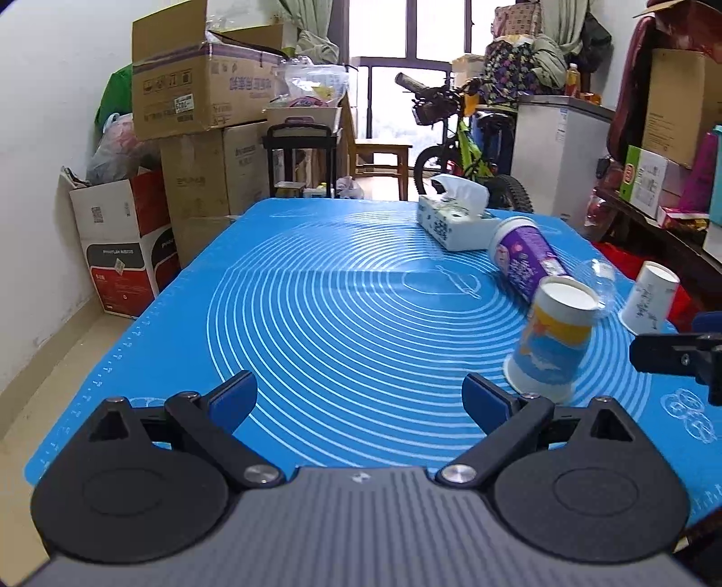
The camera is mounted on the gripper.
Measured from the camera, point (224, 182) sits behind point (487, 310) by 0.485 m.
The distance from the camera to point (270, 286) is 0.396 m.
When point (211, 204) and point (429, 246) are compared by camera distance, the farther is point (211, 204).
